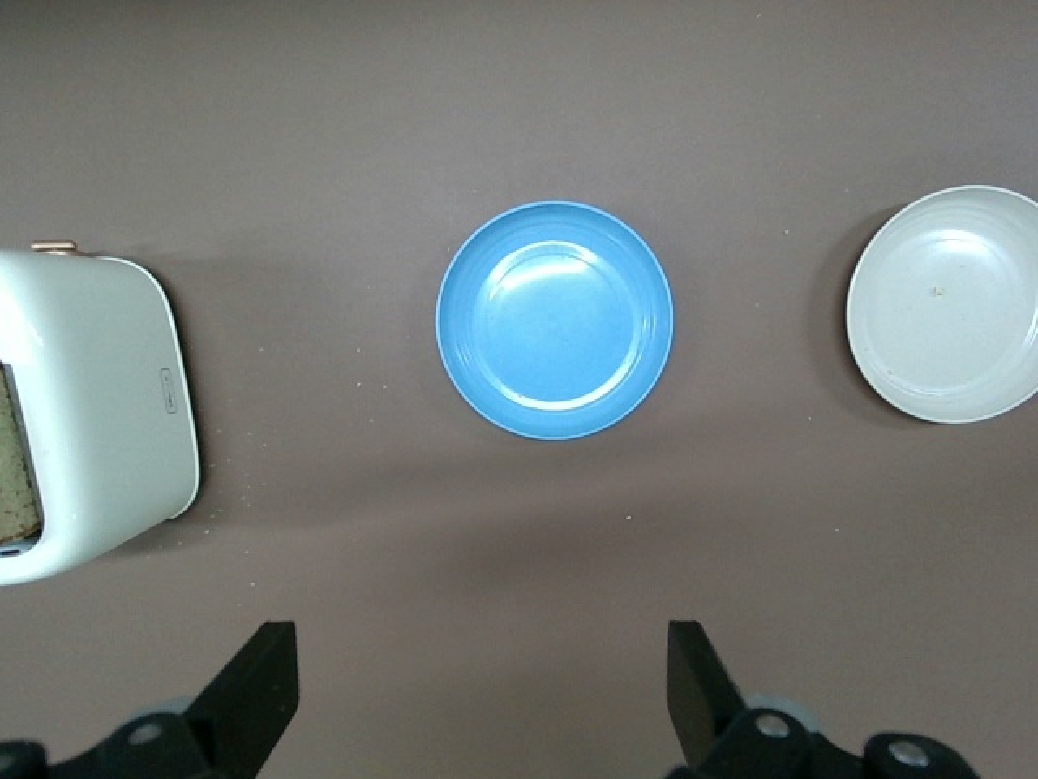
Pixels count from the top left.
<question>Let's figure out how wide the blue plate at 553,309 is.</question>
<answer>19.9 centimetres.</answer>
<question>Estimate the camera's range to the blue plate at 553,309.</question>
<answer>54.2 centimetres.</answer>
